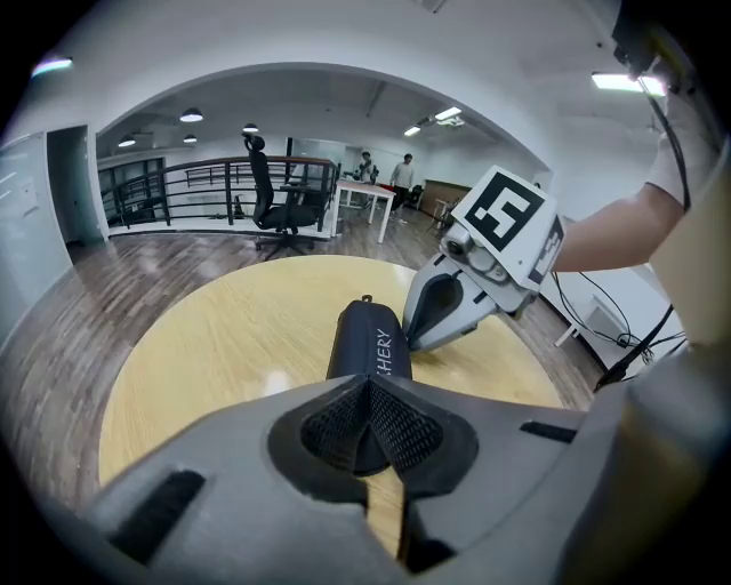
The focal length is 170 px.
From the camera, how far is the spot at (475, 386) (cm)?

18.0 cm

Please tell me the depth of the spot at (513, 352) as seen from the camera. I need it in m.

0.235 m

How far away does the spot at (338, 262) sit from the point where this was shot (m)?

0.339 m

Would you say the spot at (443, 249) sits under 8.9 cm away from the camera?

no

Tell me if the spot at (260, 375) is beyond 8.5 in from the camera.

no

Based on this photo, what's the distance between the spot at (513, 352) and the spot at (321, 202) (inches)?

91.3 in

